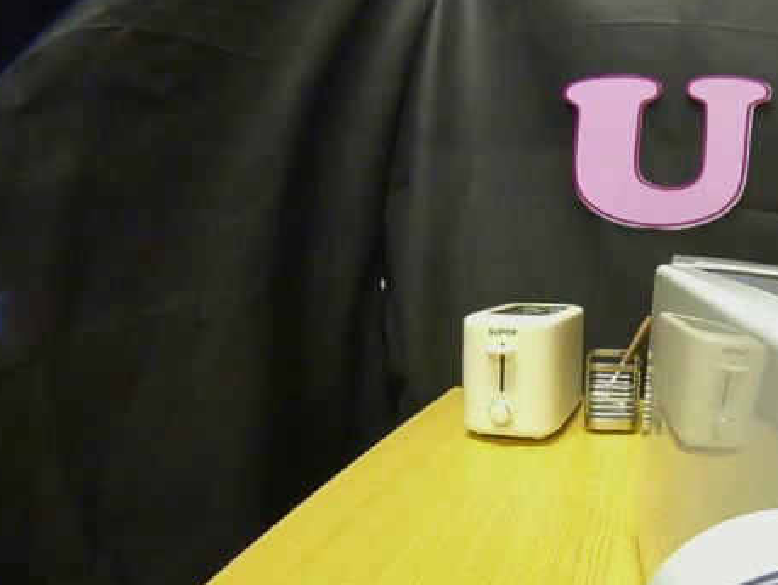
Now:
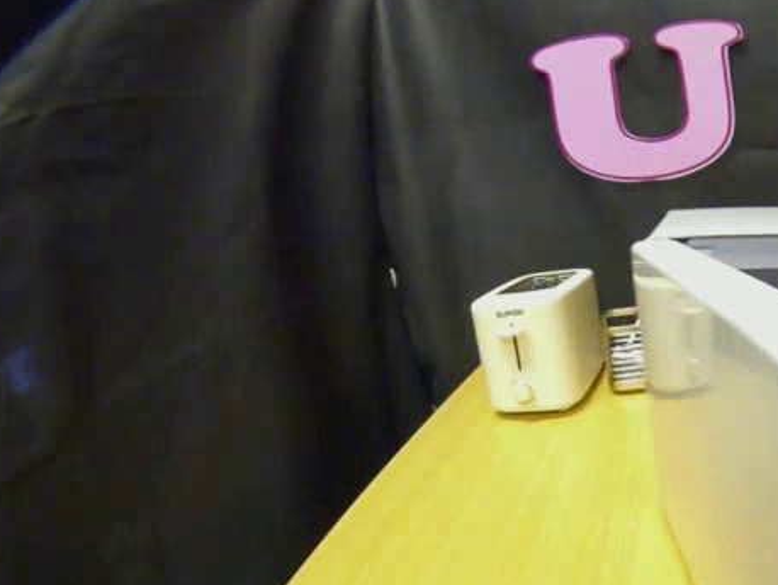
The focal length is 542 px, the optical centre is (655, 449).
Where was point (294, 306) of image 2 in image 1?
[284, 291]
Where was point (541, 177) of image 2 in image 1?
[549, 209]
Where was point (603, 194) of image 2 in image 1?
[605, 235]
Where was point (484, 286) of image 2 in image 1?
[475, 307]
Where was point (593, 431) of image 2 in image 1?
[566, 462]
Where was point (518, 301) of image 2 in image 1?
[513, 322]
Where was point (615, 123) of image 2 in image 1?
[632, 166]
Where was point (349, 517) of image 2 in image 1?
[303, 508]
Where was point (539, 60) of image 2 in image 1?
[573, 92]
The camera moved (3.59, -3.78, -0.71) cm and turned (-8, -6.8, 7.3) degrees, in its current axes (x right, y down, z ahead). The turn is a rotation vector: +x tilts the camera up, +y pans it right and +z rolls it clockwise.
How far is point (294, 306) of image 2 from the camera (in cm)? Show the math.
Same point in image 1: (284, 291)
Lens distortion: too large to triangulate
Estimated depth ≈ 58.4 cm
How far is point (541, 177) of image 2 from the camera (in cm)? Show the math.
Same point in image 1: (549, 209)
Lens distortion: too large to triangulate
Estimated depth ≈ 71.5 cm
